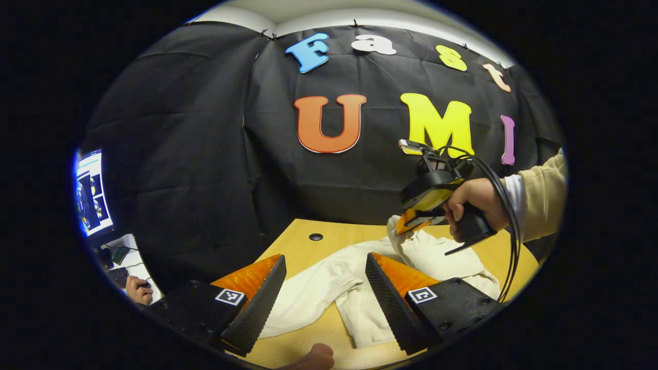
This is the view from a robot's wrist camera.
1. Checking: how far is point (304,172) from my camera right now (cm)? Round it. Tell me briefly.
Around 70 centimetres.
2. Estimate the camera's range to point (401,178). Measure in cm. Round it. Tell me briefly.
Estimated at 61 centimetres.
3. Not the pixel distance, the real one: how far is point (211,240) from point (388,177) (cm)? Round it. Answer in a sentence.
I'd say 89 centimetres.
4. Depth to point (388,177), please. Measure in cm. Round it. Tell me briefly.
About 62 centimetres from the camera.
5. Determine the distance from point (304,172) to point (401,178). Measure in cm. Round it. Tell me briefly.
~41 centimetres
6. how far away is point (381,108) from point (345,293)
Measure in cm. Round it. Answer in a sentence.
The distance is about 71 centimetres.
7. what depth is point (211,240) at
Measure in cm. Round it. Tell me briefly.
Depth: 63 centimetres.
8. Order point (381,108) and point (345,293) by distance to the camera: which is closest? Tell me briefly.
point (345,293)
